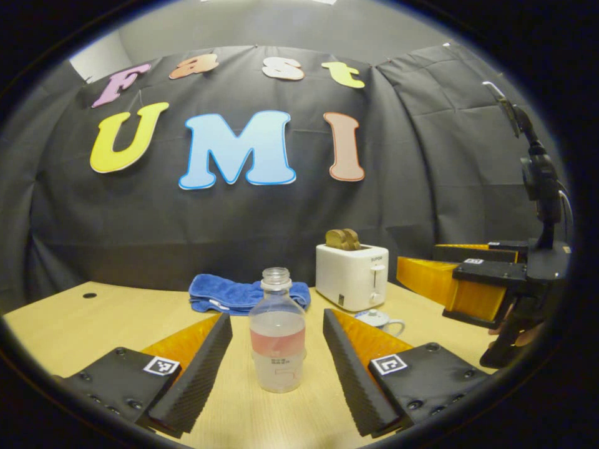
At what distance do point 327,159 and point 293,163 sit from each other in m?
0.125

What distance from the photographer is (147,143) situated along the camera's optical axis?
0.519 m

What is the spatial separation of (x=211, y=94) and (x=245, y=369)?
3.215ft

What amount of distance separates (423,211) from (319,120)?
55.9 centimetres

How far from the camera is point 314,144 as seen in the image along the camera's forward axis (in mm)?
640

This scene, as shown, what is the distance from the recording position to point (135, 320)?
31.5 centimetres

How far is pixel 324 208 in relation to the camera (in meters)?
0.645

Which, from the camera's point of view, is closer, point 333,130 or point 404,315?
point 404,315

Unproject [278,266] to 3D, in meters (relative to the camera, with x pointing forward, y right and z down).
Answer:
(0.604, -0.063, 0.149)

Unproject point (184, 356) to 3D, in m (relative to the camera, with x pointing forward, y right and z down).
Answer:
(0.070, -0.058, 0.080)

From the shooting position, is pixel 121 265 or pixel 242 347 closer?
pixel 242 347

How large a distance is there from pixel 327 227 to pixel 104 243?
2.825 ft

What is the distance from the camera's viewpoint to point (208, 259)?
0.566 metres

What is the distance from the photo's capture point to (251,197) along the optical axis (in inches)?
23.24

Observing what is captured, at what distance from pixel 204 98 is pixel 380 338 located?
36.19 inches

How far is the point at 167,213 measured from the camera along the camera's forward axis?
0.546m

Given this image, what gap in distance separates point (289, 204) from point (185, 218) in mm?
337

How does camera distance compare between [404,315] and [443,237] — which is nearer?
[404,315]

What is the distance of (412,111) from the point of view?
0.685 meters

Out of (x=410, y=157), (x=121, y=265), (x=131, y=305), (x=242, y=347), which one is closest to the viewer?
(x=242, y=347)

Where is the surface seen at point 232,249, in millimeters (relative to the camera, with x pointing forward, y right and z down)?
(578, -204, 86)

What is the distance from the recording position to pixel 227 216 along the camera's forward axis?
57.8cm

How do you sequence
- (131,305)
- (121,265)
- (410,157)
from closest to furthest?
(131,305)
(121,265)
(410,157)
